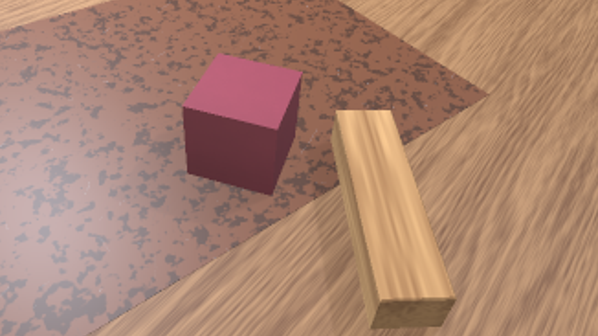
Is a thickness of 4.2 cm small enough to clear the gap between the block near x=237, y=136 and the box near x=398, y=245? no
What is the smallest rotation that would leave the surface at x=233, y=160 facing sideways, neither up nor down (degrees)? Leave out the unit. 0
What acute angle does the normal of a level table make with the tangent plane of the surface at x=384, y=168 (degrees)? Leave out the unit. 90
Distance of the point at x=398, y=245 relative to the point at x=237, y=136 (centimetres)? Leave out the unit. 9.7
